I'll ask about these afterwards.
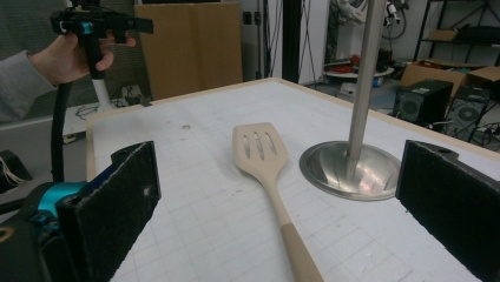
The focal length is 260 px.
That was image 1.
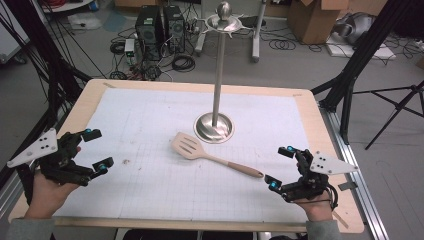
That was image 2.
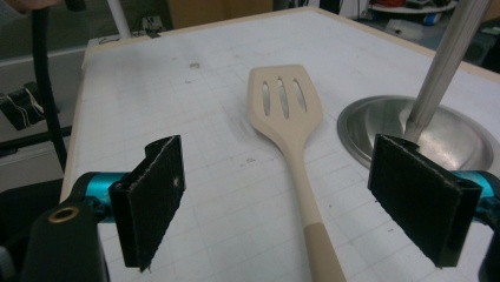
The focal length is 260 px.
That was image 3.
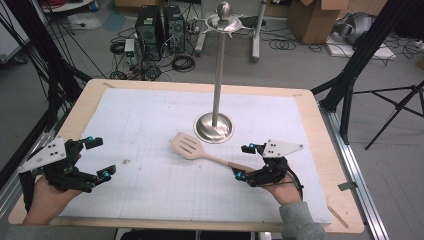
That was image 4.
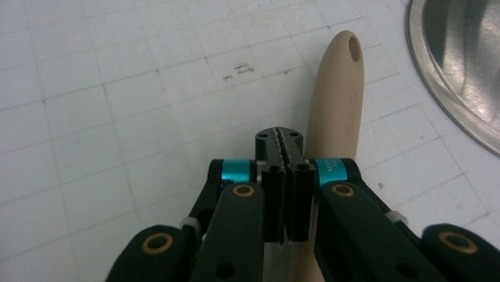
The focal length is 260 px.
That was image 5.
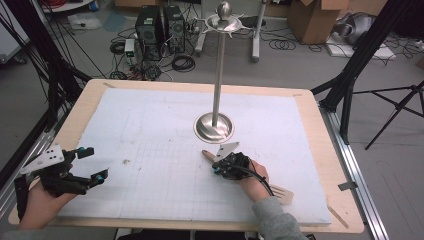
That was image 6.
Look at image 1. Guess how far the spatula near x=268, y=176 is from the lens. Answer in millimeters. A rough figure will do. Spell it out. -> Three hundred thirty-seven millimetres.
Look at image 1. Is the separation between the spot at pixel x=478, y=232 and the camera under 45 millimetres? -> No.
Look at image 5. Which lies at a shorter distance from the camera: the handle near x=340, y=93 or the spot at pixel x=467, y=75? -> The handle near x=340, y=93.
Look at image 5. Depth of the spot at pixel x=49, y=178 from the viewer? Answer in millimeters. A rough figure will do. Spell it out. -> Ninety-eight millimetres.
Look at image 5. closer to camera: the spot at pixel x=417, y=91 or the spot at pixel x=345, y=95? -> The spot at pixel x=345, y=95.
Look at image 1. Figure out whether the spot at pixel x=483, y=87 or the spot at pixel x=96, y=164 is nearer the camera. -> The spot at pixel x=96, y=164.
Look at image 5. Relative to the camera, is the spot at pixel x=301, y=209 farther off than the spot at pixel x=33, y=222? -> No.
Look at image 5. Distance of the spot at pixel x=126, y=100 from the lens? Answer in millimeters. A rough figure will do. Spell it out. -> One hundred twelve millimetres.
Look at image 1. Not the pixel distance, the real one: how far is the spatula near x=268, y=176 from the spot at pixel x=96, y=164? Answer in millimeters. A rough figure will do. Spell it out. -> Two hundred eighty-five millimetres.
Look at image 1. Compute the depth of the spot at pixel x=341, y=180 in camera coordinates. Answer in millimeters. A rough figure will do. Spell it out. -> Three hundred thirty-three millimetres.
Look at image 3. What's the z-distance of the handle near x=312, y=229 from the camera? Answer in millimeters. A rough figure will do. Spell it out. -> One hundred seventy-four millimetres.
